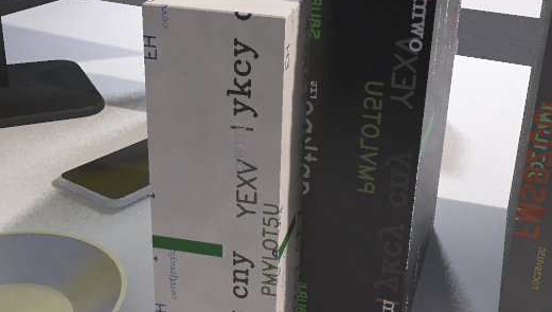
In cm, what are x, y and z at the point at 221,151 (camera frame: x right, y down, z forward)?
(-2.6, -0.2, 35.0)

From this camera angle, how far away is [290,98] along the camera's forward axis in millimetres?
349

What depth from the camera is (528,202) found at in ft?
1.344

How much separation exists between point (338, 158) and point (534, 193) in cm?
12.3

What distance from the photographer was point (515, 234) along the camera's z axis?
1.379ft

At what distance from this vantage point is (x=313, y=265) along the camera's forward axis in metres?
0.402

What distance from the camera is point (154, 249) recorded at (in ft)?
1.257

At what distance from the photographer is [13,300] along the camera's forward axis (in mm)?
460

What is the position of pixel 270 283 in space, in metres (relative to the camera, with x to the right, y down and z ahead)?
(-0.002, 0.066, 0.375)

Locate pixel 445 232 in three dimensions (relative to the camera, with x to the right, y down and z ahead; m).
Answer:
(0.130, 0.059, 0.550)

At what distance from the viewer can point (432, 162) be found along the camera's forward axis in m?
0.451

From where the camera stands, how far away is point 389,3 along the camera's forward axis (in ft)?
1.082

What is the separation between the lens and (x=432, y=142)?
1.398 ft

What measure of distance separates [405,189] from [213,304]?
0.118 meters
